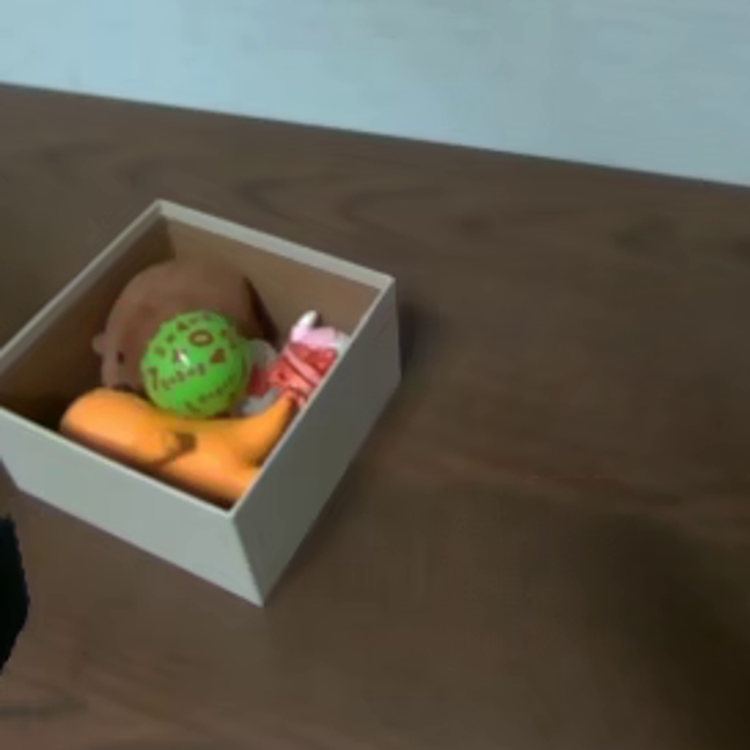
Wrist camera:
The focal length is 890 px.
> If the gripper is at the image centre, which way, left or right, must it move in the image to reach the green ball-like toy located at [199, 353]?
Left.
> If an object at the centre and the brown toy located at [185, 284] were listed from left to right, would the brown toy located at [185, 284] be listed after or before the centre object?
Before.
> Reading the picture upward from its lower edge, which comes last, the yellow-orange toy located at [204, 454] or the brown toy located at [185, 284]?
The brown toy.
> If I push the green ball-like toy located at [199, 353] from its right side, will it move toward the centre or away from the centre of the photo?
Away from the centre.
